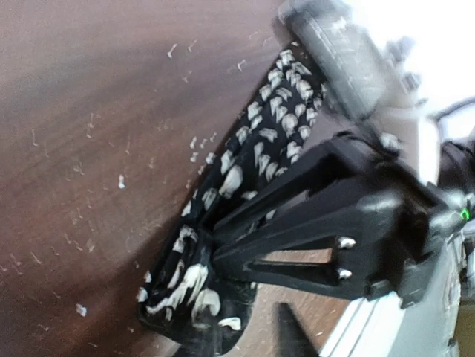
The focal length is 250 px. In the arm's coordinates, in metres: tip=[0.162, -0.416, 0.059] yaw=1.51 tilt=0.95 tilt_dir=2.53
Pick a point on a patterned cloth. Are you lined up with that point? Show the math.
Patterned cloth: at (183, 297)
Going straight down, the gripper lands at: (193, 298)
Gap right in the image ~ -0.019 m
Gap up in the image ~ 0.005 m
Image right, in the arm's axes = (cos(yaw), sin(yaw)) = (cos(1.51), sin(1.51)) = (0.061, 0.998)
Image up, in the arm's axes = (-sin(yaw), cos(yaw)) = (-0.998, 0.061)
Move = gap right * image right + gap up * image up = -0.019 * (0.061, 0.998) + 0.005 * (-0.998, 0.061) = (-0.006, -0.019) m
Goal = tip + move = (0.162, -0.416) + (-0.006, -0.019) = (0.156, -0.435) m
Distance to move = sqrt((-0.006)**2 + (-0.019)**2) = 0.01992 m
Lined up (within 0.02 m)? 0.01992 < 0.02, so yes
